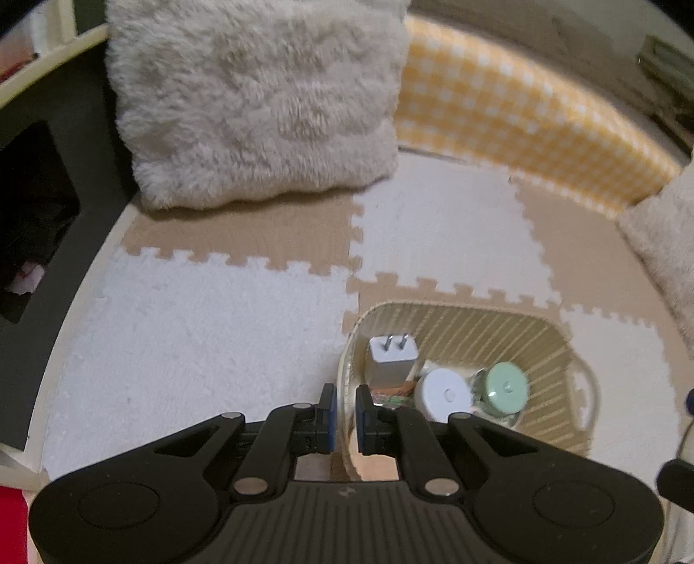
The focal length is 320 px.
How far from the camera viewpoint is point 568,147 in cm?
41.9

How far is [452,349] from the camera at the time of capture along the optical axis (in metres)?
0.29

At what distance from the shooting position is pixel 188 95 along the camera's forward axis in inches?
9.48

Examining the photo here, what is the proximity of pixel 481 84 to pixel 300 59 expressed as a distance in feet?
0.94

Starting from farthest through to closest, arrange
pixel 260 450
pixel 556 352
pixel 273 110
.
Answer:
pixel 273 110 → pixel 556 352 → pixel 260 450

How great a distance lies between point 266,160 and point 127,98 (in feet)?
0.61

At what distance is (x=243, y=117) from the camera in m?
0.28

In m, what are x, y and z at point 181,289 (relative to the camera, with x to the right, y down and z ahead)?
(-0.176, -0.029, 0.314)

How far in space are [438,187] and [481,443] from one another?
1.519 ft

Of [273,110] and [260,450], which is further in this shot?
[273,110]

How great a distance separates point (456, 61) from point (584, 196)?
412mm

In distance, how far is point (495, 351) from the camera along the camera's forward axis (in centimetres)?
28.5

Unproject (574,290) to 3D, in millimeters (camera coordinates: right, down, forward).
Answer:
(344, -40, 398)

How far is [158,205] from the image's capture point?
334 millimetres

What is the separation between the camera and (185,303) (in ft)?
1.01

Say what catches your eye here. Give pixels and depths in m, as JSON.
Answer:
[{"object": "charger", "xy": [391, 358], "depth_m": 0.248}, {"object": "foam mat", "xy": [195, 326], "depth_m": 0.297}, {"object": "basket", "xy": [434, 313], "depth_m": 0.237}]

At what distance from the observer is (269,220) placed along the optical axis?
37.8 cm

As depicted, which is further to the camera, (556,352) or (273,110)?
(273,110)
